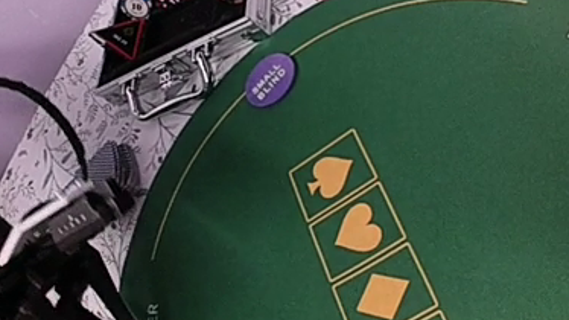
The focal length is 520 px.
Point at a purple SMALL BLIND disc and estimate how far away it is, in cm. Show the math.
Pixel: (271, 80)
Endpoints: (249, 102), (291, 60)
Span in pixels = √((291 - 249)² + (102 - 60)²) = 59 px
Physical span ≈ 4.7 cm
Depth = focal length × physical span / span in pixels = 520 × 4.7 / 59 = 41.4 cm
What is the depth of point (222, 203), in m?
0.38
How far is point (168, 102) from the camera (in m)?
0.45
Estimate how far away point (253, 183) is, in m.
0.38
